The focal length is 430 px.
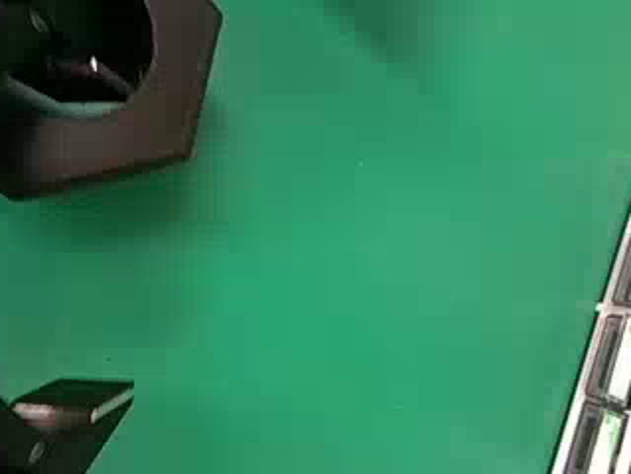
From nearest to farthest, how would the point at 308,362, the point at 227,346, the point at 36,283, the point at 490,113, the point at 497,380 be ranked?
the point at 36,283
the point at 227,346
the point at 308,362
the point at 490,113
the point at 497,380

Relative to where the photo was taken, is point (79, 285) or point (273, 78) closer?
point (79, 285)

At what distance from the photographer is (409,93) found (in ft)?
0.810

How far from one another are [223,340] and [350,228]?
0.285 ft

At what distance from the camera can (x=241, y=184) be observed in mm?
198

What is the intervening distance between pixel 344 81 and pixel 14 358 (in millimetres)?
188

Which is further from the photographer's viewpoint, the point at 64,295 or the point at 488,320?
the point at 488,320

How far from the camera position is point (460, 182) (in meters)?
0.273

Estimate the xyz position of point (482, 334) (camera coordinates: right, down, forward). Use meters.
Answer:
(0.118, 0.069, 0.295)

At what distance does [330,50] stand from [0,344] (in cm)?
19.0

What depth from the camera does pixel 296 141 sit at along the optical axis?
21.1 centimetres

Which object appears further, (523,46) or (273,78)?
(523,46)

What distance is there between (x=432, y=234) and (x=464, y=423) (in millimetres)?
139

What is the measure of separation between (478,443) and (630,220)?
0.842ft

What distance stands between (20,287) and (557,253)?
0.352m

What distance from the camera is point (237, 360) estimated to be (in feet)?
0.660

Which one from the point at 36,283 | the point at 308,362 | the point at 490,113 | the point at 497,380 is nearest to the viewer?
the point at 36,283

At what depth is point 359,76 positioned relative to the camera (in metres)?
0.228

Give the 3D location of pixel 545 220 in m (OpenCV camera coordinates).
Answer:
(0.180, -0.013, 0.325)

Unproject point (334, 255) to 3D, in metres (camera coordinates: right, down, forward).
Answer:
(0.010, 0.010, 0.226)

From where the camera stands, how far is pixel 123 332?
175mm

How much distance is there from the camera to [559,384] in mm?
352

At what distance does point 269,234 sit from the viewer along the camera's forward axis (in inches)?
8.12
